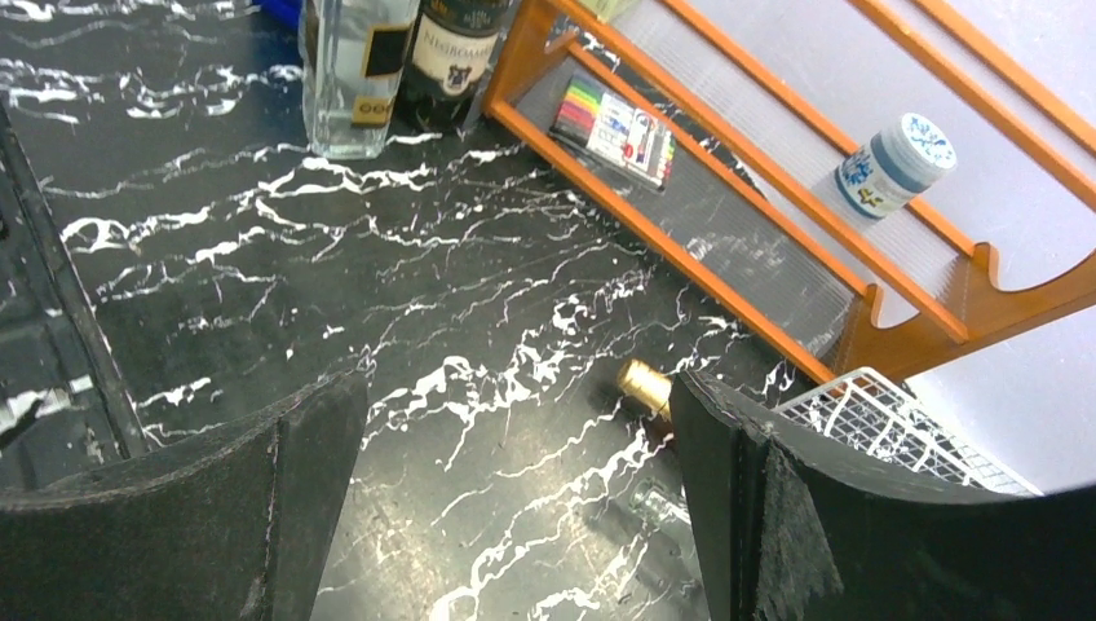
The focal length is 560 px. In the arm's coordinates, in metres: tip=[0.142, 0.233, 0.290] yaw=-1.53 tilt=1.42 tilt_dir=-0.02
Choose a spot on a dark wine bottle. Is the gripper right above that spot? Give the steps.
Dark wine bottle: pixel (450, 61)
Going straight down, the gripper lands at: (382, 542)
Error right in the image: about -0.006 m (measured parallel to the ground, though from here the point appears right of the landing spot)
Error up in the image: about 0.367 m
Image right, in the arm's axes = (cos(yaw), sin(yaw)) = (cos(-1.53), sin(-1.53)) = (0.041, -0.999)
Image up, in the arm's axes = (-sin(yaw), cos(yaw)) = (0.999, 0.041)
Move = error right * image right + error up * image up = -0.006 * (0.041, -0.999) + 0.367 * (0.999, 0.041) = (0.366, 0.021) m
New position = tip + move = (0.142, 0.233) + (0.366, 0.021) = (0.508, 0.254) m
Distance to move = sqrt(0.366^2 + 0.021^2) = 0.367 m
Lined up (within 0.02 m)? 0.367 >= 0.02, so no
